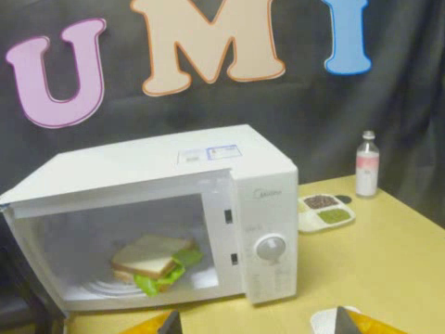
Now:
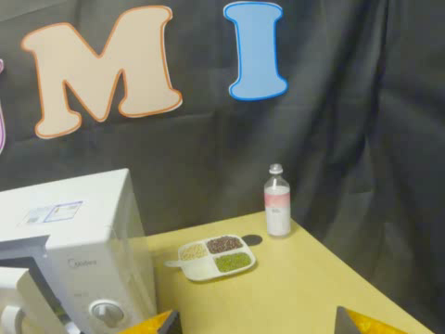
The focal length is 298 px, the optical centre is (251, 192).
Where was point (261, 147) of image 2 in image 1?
[347, 117]
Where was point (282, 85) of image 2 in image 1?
[367, 64]
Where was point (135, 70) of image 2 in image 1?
[244, 38]
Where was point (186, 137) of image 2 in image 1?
[283, 104]
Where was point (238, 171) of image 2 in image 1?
[326, 138]
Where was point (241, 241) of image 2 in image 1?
[336, 199]
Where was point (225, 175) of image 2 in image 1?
[315, 141]
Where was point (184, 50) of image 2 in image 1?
[284, 26]
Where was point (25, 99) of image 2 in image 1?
[128, 59]
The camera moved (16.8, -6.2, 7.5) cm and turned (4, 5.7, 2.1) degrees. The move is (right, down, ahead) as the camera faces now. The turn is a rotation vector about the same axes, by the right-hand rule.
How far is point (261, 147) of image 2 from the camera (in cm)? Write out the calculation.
Match in image 1: (347, 117)
Lens distortion: too large to triangulate
Estimated depth ≈ 78.4 cm
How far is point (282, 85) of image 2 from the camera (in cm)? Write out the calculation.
Match in image 1: (367, 64)
Lens distortion: too large to triangulate
Estimated depth ≈ 73.9 cm
